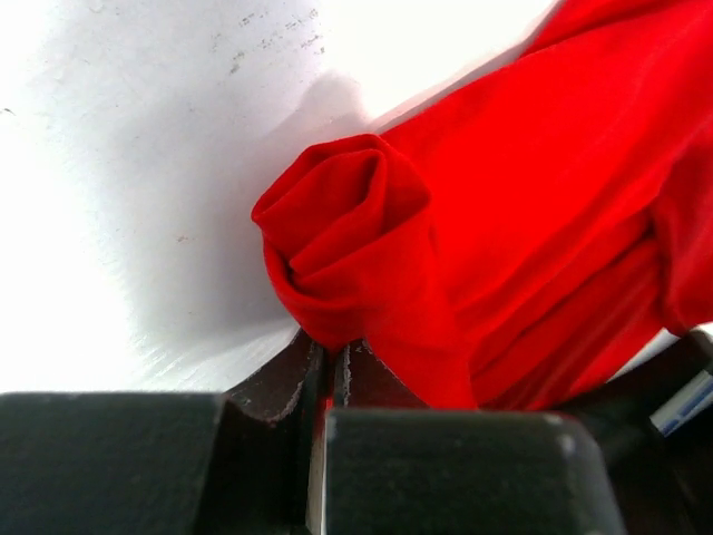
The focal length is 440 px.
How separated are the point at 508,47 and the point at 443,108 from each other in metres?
0.03

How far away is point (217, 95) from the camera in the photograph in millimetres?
109

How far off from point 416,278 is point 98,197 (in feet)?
0.30

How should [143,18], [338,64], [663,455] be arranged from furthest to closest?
[663,455] → [338,64] → [143,18]

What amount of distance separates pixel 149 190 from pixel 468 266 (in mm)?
111

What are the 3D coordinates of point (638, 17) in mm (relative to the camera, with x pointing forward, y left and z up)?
(150, -99, 88)

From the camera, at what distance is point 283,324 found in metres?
0.15

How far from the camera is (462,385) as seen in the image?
0.18 meters

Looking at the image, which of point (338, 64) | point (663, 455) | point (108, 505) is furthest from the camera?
point (663, 455)

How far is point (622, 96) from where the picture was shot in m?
0.16

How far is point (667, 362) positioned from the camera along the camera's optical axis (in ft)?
0.63

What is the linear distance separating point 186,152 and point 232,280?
0.135ft

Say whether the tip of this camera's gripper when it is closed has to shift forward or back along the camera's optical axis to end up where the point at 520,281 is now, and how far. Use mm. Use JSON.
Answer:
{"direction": "forward", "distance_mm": 32}

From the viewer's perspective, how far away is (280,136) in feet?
0.40

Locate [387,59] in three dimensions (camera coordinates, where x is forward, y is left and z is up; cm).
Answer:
(12.5, -0.9, 6.1)

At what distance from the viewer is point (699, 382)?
0.19 m

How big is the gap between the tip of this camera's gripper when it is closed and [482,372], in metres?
0.09

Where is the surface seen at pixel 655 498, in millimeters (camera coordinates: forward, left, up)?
(167, -117, -88)

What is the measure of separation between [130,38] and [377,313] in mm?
93

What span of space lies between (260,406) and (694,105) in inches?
7.83

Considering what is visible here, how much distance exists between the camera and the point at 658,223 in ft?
0.66

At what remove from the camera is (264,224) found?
12.1 cm

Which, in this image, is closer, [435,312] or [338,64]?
[338,64]

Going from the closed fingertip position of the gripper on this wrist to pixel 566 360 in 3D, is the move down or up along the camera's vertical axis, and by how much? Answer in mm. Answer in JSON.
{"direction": "down", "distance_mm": 26}

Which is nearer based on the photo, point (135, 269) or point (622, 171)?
point (135, 269)

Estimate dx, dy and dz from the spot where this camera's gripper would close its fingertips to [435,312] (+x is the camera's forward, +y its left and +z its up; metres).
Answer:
(0.006, -0.034, 0.003)

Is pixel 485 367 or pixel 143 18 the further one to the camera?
pixel 485 367
